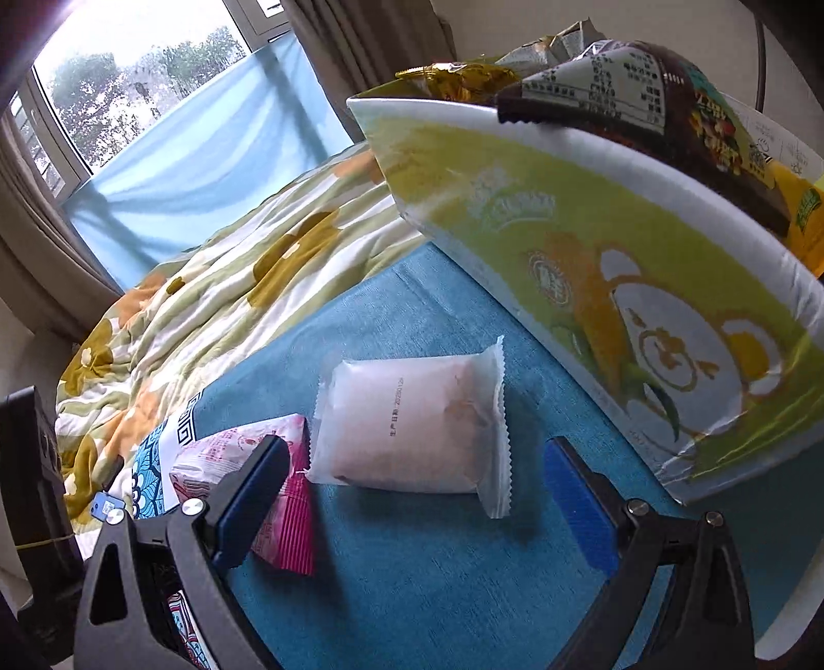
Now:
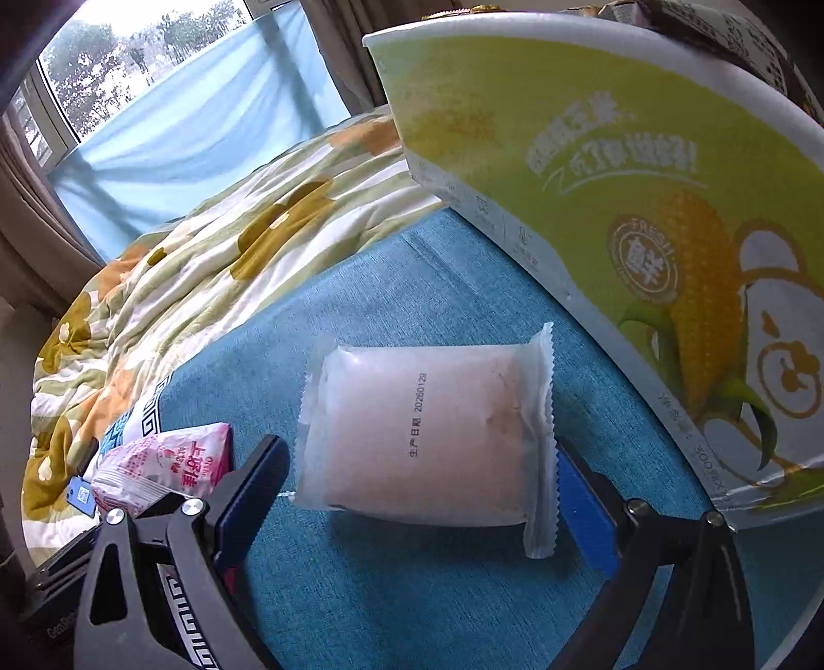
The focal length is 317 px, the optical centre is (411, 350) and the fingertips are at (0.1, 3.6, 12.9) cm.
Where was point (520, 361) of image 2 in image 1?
[475, 366]
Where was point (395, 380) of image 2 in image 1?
[382, 383]
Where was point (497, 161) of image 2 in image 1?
[451, 208]
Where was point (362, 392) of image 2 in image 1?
[358, 393]
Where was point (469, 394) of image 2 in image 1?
[433, 391]
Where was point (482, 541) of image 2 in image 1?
[451, 504]
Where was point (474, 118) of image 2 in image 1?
[431, 175]
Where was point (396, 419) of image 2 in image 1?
[382, 411]
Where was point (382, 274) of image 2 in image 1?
[376, 302]
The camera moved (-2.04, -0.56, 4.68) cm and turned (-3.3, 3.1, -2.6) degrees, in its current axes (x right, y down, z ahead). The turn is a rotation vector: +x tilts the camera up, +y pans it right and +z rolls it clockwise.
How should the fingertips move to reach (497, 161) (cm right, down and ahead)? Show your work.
Same point in image 1: (451, 208)
Lens distortion: too large to triangulate
Depth ≈ 12.0 cm
Right of the camera ≈ 3.9 cm
Down from the camera ≈ -8.5 cm
Offset = (right, down, depth) - fingertips = (3.9, -8.5, 12.0) - (0.1, 3.6, 12.9) = (3.8, -12.1, -0.9) cm
Between the fingers? no
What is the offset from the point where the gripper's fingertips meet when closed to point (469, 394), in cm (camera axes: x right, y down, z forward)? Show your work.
Same point in image 1: (433, 391)
Lens distortion: small
Without the rotation = (433, 391) rotated by (3.3, -3.1, 2.6) degrees = (414, 373)
Shift in x = 414 - 469 = -55 px
Pixels from centre = 414 - 411 = 3 px
Depth = (focal length * move right - pixels from centre * move ahead) / shift = (317 * (-2.04) - 3 * 4.68) / (-55) = (-646.68 - 14.04) / (-55) = -660.72 / (-55) = 12.0 cm
Right of the camera = (x - centre x) * depth / focal length = (469 - 411) * 12.0 / 317 = 2.2 cm
Down from the camera = (y - centre y) * depth / focal length = (394 - 350) * 12.0 / 317 = 1.7 cm
Offset = (right, down, depth) - fingertips = (2.2, 1.7, 12.0) - (0.1, 3.6, 12.9) = (2.1, -1.9, -0.9) cm
Between the fingers? no
